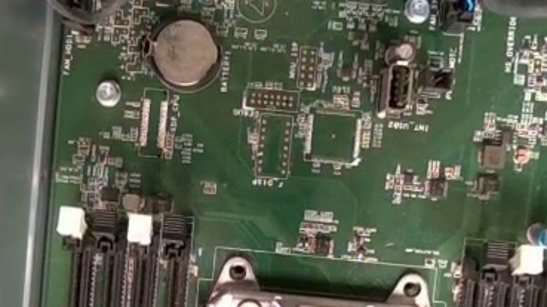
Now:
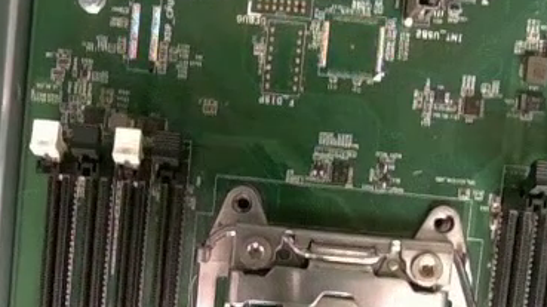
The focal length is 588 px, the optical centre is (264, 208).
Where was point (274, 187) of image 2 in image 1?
[266, 257]
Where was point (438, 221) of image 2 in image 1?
[407, 286]
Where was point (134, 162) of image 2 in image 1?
[145, 242]
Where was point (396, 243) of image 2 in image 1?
[370, 306]
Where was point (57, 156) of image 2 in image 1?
[79, 236]
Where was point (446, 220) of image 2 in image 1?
[414, 285]
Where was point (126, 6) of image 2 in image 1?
[138, 101]
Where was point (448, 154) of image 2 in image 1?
[416, 229]
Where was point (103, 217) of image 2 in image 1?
[118, 283]
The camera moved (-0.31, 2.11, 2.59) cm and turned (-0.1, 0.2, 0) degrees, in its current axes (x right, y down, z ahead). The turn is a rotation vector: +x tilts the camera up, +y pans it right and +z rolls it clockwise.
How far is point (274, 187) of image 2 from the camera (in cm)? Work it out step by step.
Same point in image 1: (266, 257)
Lens distortion: small
With the camera's turn undone = (266, 257) rotated by (0.1, -0.2, 0) degrees = (264, 256)
Parallax in y = 256 − 187 = 69 px
Pixels from centre = 256 − 208 = 48 px
Depth = (focal length × move down − pixels from centre × move ahead) / parallax = (588 × 2.11 − 48 × 2.59) / 69 = (1240.68 − 124.32) / 69 = 1116.36 / 69 = 16.2 cm
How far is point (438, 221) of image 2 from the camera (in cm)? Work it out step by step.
Same point in image 1: (407, 286)
Lens distortion: small
With the camera's turn undone = (407, 286) rotated by (0.1, -0.2, 0) degrees = (405, 285)
Parallax in y = 285 − 221 = 64 px
Pixels from centre = 285 − 208 = 77 px
Depth = (focal length × move down − pixels from centre × move ahead) / parallax = (588 × 2.11 − 77 × 2.59) / 64 = (1240.68 − 199.43) / 64 = 1041.25 / 64 = 16.3 cm
